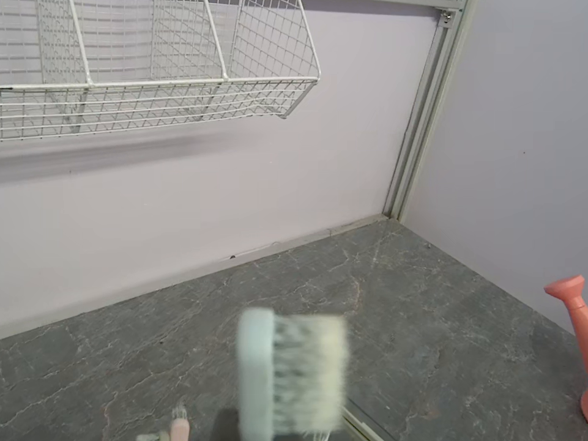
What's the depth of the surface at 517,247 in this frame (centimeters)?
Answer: ~75 cm
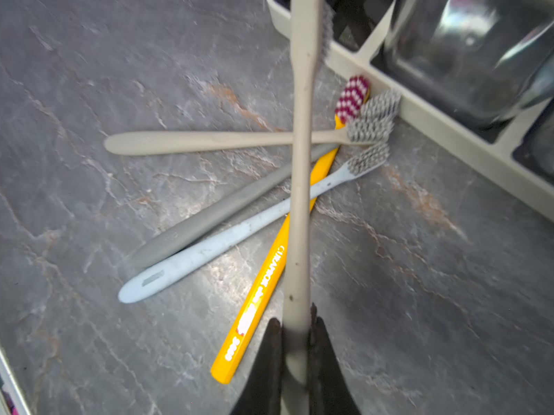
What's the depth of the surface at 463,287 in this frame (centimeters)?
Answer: ~12 cm
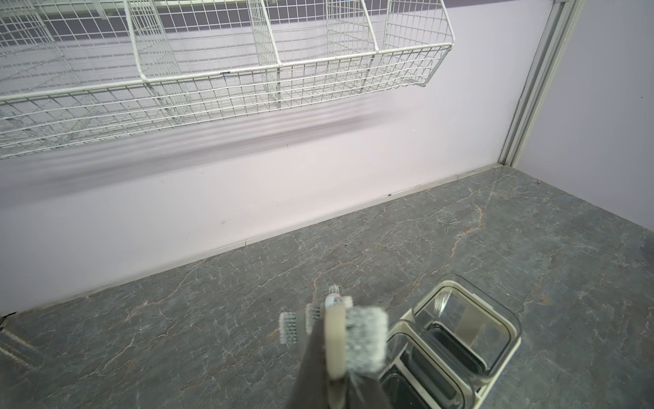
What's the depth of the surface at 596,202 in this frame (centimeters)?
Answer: ~52 cm
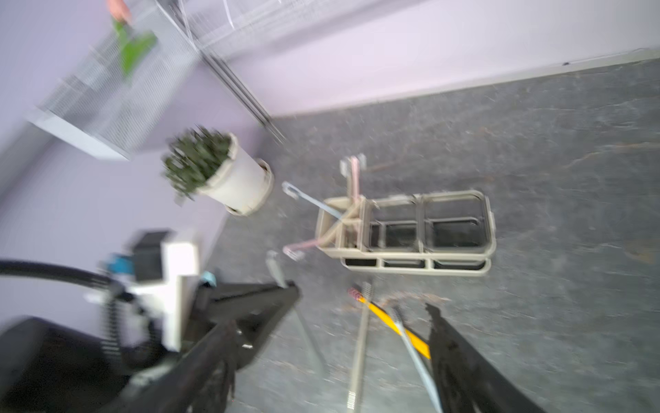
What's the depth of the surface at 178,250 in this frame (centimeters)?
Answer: ~17 cm
